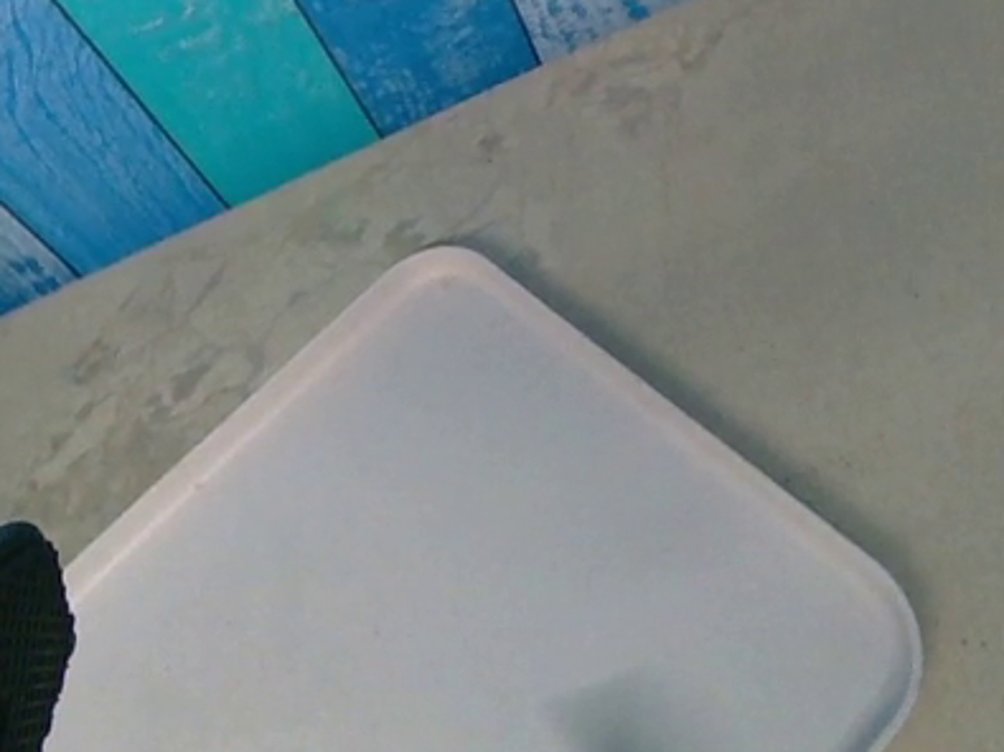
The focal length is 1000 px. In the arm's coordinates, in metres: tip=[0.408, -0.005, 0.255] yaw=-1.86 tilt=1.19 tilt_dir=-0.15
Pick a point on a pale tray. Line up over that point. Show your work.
Pale tray: pixel (479, 572)
Where the gripper would land: below the image
Offset right in the image ≈ -0.107 m
Offset up in the image ≈ 0.097 m
Image right, in the arm's axes = (cos(yaw), sin(yaw)) = (cos(-1.86), sin(-1.86)) = (-0.285, -0.958)
Image up, in the arm's axes = (-sin(yaw), cos(yaw)) = (0.958, -0.285)
Move = offset right × image right + offset up × image up = -0.107 × (-0.285, -0.958) + 0.097 × (0.958, -0.285) = (0.123, 0.075) m
New position = tip + move = (0.408, -0.005) + (0.123, 0.075) = (0.531, 0.070) m
Length of the move = √(0.123² + 0.075²) = 0.144 m
Lined up before moving (within 0.02 m)? 0.144 ≥ 0.02, so no
